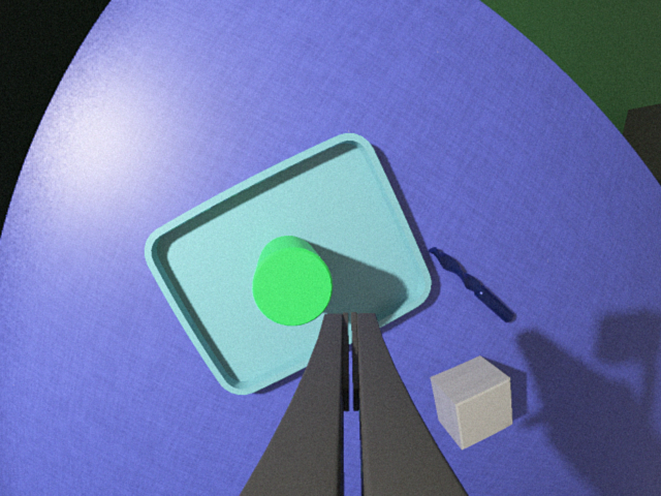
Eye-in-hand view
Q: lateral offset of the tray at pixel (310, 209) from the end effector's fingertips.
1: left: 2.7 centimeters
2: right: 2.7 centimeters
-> 1
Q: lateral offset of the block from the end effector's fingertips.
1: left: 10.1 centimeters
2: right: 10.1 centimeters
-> 2
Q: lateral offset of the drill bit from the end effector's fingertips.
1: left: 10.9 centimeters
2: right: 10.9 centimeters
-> 2
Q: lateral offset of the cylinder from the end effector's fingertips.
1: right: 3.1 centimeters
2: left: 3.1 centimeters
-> 2
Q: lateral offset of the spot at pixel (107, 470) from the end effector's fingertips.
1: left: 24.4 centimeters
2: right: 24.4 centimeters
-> 1
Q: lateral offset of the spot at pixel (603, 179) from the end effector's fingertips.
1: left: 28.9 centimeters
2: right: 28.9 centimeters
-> 2
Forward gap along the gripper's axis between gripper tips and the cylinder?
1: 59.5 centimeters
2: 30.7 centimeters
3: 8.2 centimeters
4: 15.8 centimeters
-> 3
